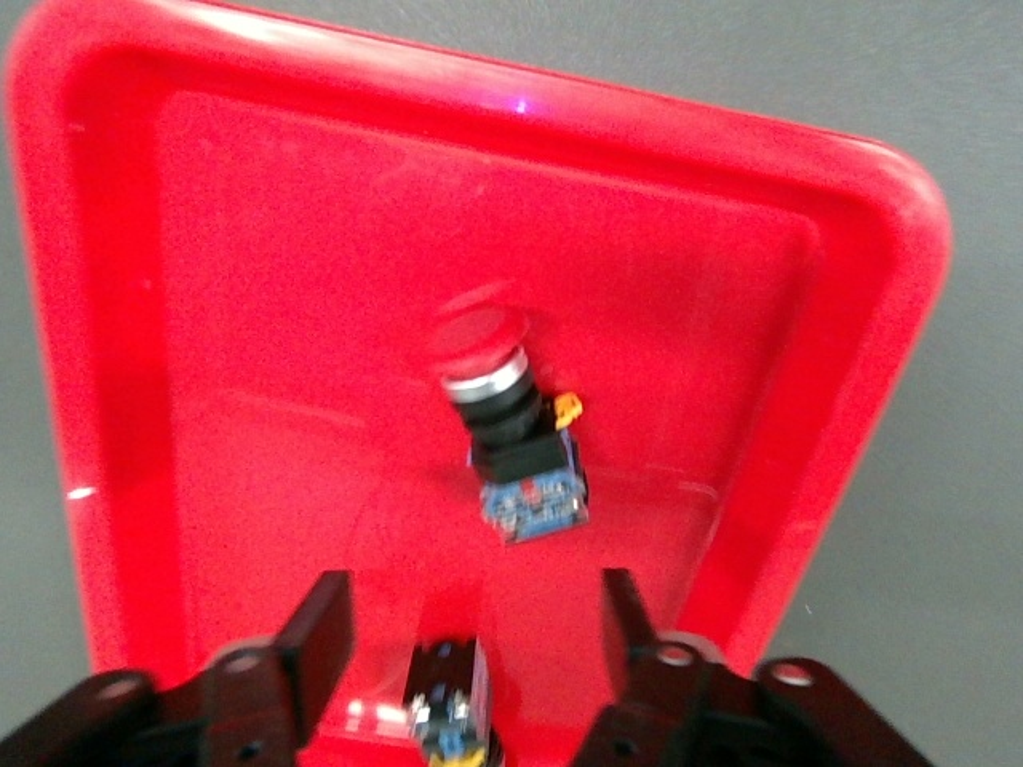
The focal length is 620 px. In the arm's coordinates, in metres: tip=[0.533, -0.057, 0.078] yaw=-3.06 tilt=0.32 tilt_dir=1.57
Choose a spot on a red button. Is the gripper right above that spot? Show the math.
Red button: at (448, 710)
Where the gripper would land: (491, 504)
Error right in the picture ≈ -0.020 m
Error up in the picture ≈ -0.099 m
Picture right, in the arm's axes = (cos(yaw), sin(yaw)) = (cos(-3.06), sin(-3.06)) = (-0.997, -0.082)
Picture up, in the arm's axes = (-sin(yaw), cos(yaw)) = (0.082, -0.997)
Move = error right × picture right + error up × picture up = -0.020 × (-0.997, -0.082) + (-0.099) × (0.082, -0.997) = (0.012, 0.100) m
New position = tip + move = (0.533, -0.057) + (0.012, 0.100) = (0.545, 0.043) m
Distance to move = √(0.012² + 0.100²) = 0.101 m
Lined up (within 0.02 m)? 0.101 ≥ 0.02, so no
